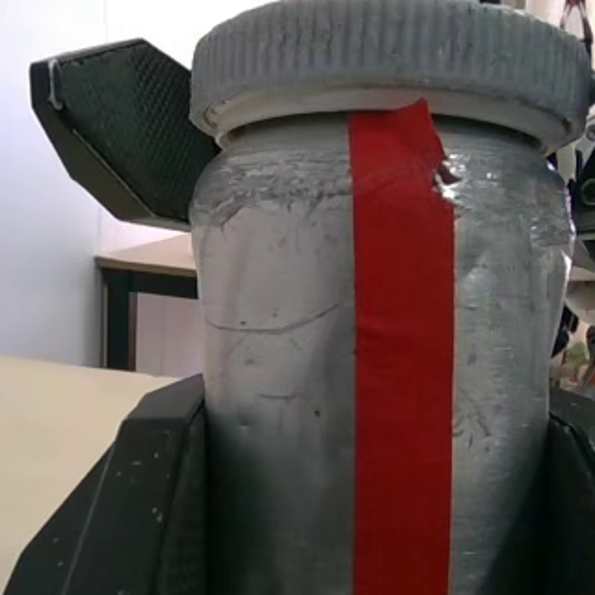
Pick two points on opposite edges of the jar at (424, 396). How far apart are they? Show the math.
Actual size ≈ 3.7 cm
Endpoints: (205, 392), (547, 399)
Size in the image = √((547 − 205)² + (399 − 392)²) = 342 px
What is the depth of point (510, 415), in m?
0.074
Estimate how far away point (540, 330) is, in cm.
7.6
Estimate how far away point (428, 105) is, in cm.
7.1
